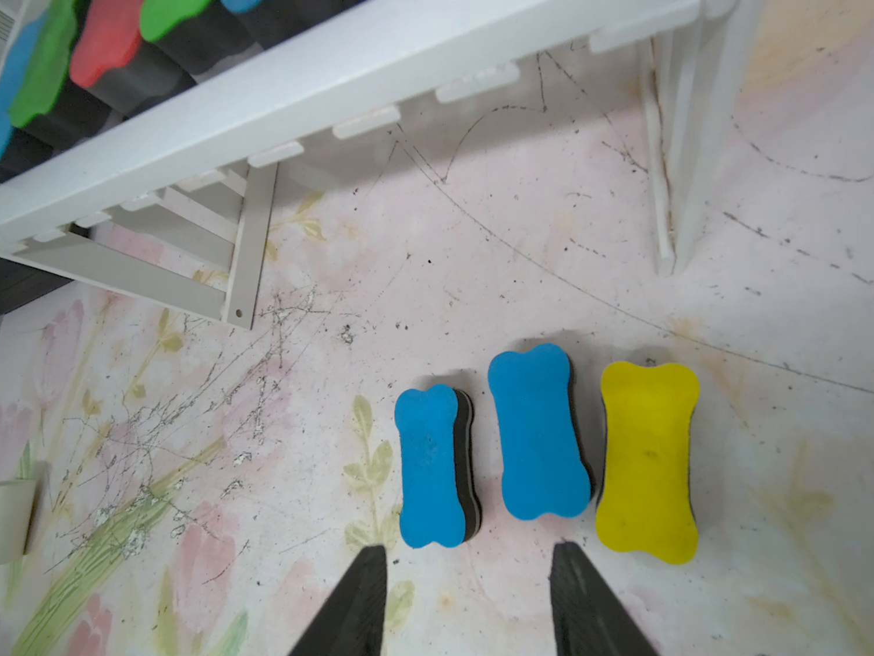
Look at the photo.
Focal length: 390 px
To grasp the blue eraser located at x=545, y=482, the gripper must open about 0.033m.
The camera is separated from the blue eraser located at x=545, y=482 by 0.169m.
